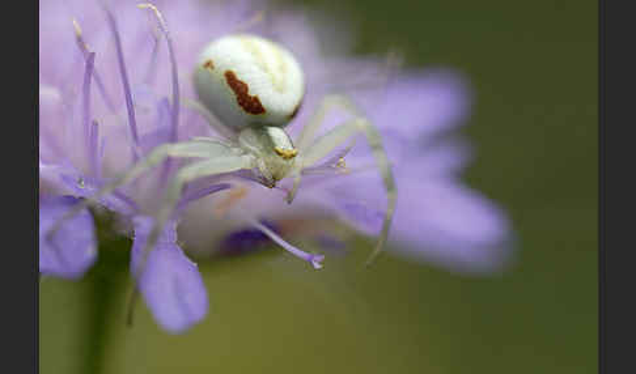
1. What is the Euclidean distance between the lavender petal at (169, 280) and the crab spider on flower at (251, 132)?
1.5 cm or so.
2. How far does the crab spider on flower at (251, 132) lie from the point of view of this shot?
The camera is 6.8 cm from the crab spider on flower at (251, 132).
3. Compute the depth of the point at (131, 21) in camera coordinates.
Roughly 7.0 cm.
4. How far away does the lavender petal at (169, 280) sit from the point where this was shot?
I'd say 5.5 cm.
